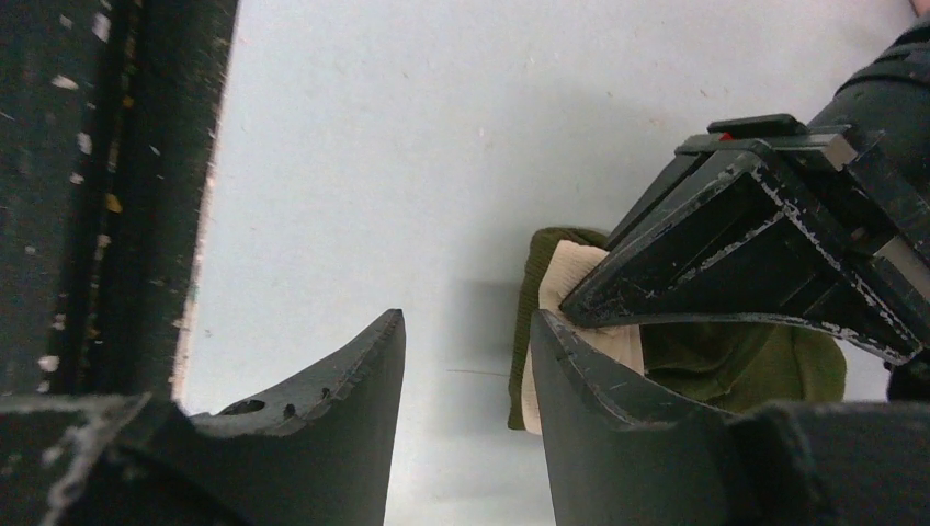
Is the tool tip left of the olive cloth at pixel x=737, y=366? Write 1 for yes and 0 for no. 1
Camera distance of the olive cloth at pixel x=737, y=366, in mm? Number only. 239
